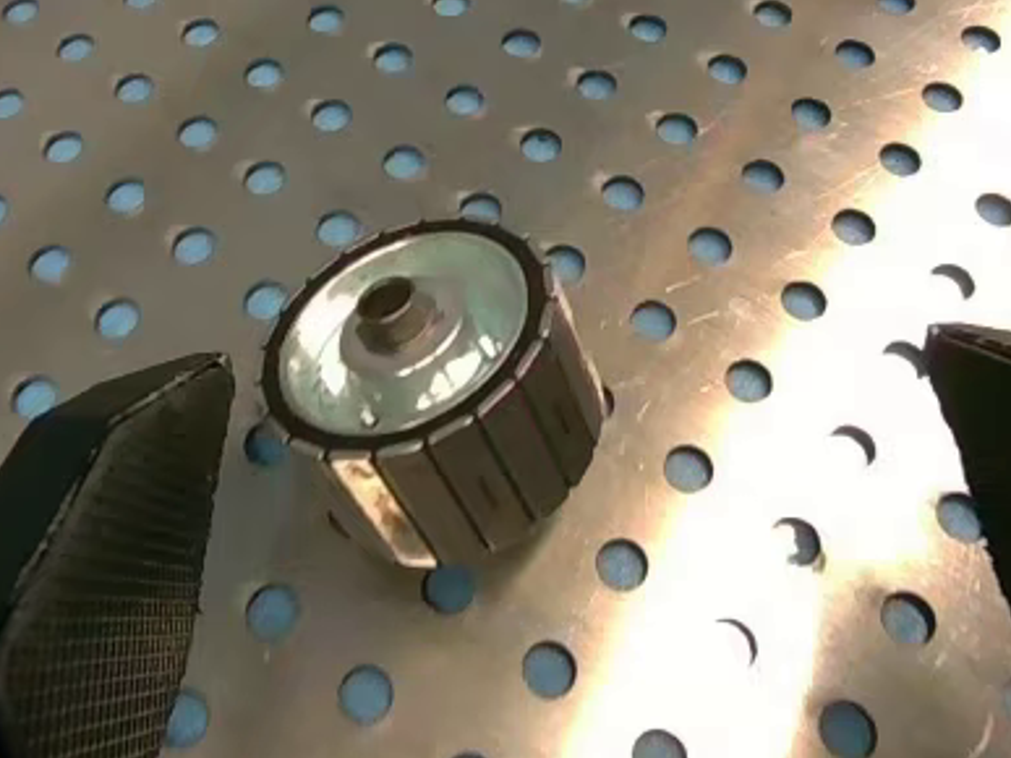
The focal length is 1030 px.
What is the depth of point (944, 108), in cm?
17.6
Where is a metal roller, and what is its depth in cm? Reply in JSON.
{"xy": [429, 369], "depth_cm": 11.5}
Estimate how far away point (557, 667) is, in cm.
12.9
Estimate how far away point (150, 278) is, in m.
0.164
